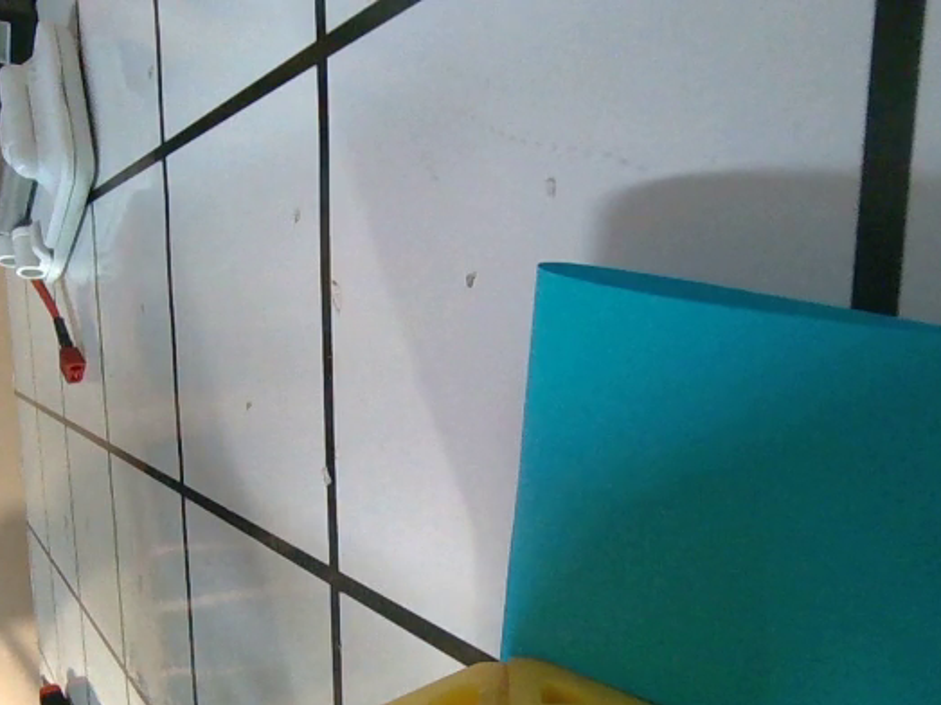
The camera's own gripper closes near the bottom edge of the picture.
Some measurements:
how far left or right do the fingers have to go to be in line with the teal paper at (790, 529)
2.3 centimeters right.
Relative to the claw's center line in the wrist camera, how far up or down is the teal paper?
3.9 centimeters up.
